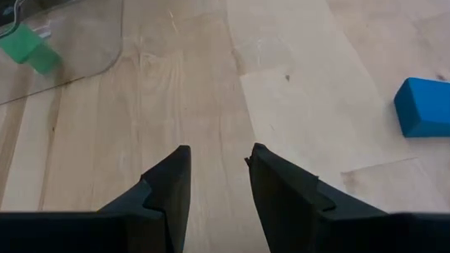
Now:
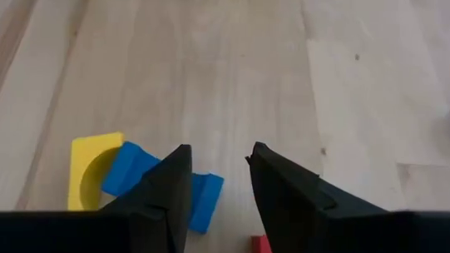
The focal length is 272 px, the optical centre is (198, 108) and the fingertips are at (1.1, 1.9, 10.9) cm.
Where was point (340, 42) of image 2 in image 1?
[270, 68]
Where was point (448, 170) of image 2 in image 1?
[394, 165]
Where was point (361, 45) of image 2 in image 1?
[290, 64]
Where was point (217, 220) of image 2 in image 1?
out of view
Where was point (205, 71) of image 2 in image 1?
[155, 133]
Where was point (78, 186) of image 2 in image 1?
out of view
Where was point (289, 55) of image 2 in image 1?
[225, 95]
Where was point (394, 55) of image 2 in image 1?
[323, 64]
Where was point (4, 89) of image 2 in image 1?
[6, 192]
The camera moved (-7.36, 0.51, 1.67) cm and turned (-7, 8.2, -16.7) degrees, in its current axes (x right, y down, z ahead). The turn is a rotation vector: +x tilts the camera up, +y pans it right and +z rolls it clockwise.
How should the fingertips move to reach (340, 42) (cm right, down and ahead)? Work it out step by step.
Match in image 1: (270, 68)
Lens distortion: small
Corrected for the turn = (270, 68) rotated by (7, -8.2, 16.7) degrees = (244, 52)
Parallax in x = 244 - 340 = -96 px
Pixels from centre = 244 - 198 = 46 px
Depth = (focal length * move right - pixels from centre * move ahead) / parallax = (272 * (-7.36) - 46 * 1.67) / (-96) = (-2001.92 - 76.82) / (-96) = -2078.74 / (-96) = 21.7 cm
Right of the camera = (x - centre x) * depth / focal length = (340 - 198) * 21.7 / 272 = 11.3 cm
Down from the camera = (y - centre y) * depth / focal length = (42 - 108) * 21.7 / 272 = -5.3 cm
From the fingertips = (right, down, depth) - fingertips = (11.3, -5.3, 21.7) - (1.1, 1.9, 10.9) = (10.2, -7.2, 10.8) cm
If I closed now, would that point be between the fingertips? no
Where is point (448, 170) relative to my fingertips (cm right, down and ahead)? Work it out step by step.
Match in image 1: (394, 165)
Lens distortion: small
Corrected for the turn = (394, 165) rotated by (7, -8.2, 16.7) degrees = (319, 171)
Parallax in x = 319 - 448 = -129 px
Pixels from centre = 319 - 198 = 121 px
Depth = (focal length * move right - pixels from centre * move ahead) / parallax = (272 * (-7.36) - 121 * 1.67) / (-129) = (-2001.92 - 202.07) / (-129) = -2203.99 / (-129) = 17.1 cm
Right of the camera ~ 15.9 cm
Down from the camera ~ 3.9 cm
From the fingertips = (right, down, depth) - fingertips = (15.9, 3.9, 17.1) - (1.1, 1.9, 10.9) = (14.8, 2.0, 6.2) cm
If I closed now, would that point be between the fingertips? no
